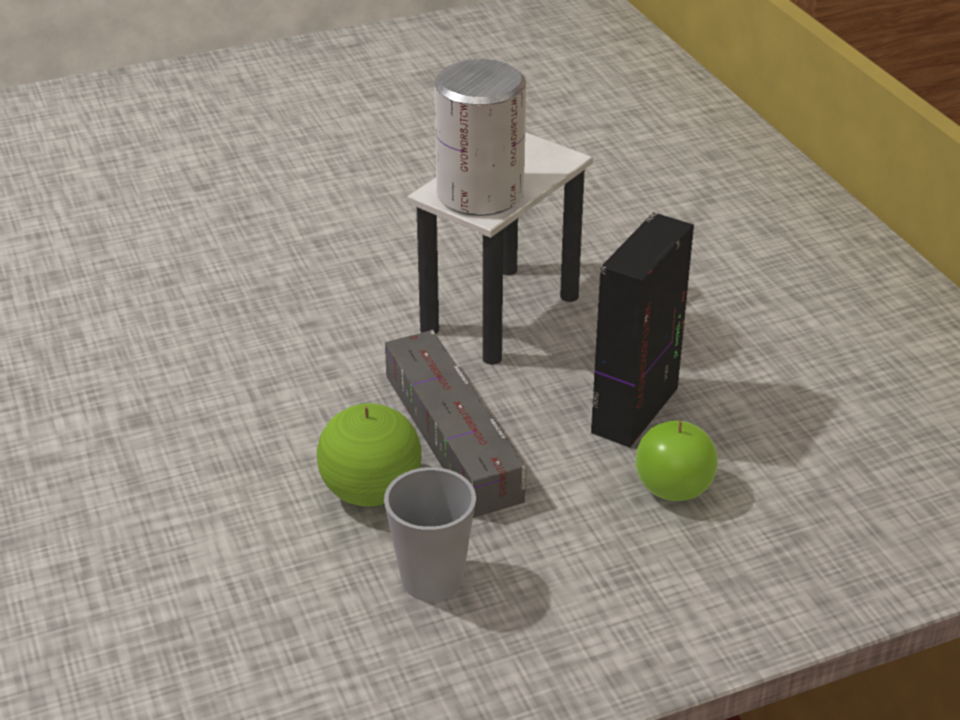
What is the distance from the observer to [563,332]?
139.6 cm

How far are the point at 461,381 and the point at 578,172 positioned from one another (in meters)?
0.219

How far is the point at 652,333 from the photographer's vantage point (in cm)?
122.4

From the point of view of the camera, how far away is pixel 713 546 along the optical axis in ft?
3.865

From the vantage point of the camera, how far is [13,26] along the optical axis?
173.3 cm

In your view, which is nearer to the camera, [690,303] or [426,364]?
[426,364]

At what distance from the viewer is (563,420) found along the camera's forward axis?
1.297 meters

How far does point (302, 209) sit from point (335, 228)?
0.166 feet

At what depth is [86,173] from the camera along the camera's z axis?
161.8 cm

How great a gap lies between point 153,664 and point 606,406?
414 mm

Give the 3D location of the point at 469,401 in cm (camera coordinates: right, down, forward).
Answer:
(-0.9, 3.4, 125.5)

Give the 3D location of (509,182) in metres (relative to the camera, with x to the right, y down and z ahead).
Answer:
(0.024, -0.146, 1.265)

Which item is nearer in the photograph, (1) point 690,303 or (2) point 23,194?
(1) point 690,303

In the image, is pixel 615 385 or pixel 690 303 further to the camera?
pixel 690 303

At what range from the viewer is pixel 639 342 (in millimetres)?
1204

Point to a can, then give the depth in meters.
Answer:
(480, 136), 1.229 meters

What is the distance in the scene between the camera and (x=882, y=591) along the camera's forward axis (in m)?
1.141

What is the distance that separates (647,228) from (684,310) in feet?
0.299
